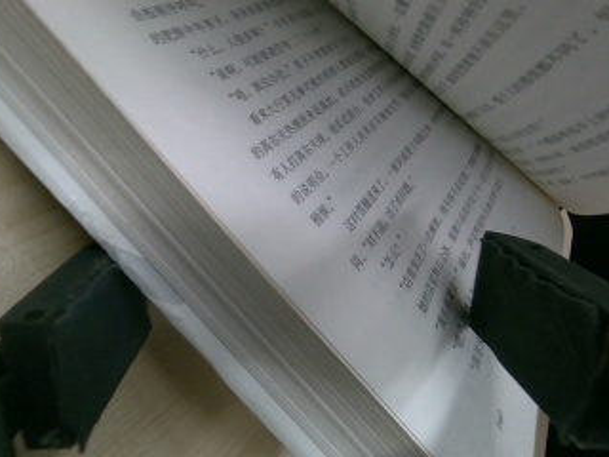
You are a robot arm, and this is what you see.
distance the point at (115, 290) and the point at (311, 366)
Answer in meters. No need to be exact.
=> 0.04 m
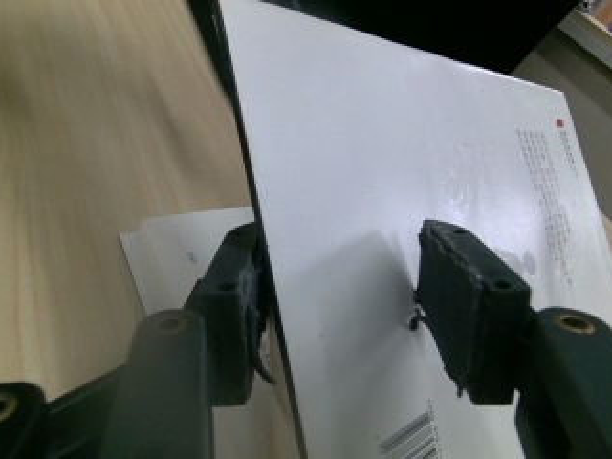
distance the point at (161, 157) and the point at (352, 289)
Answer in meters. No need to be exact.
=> 0.15 m
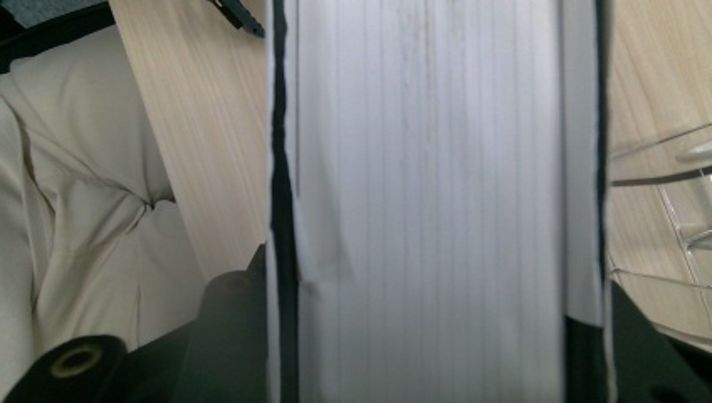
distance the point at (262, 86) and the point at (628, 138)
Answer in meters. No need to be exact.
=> 0.29 m
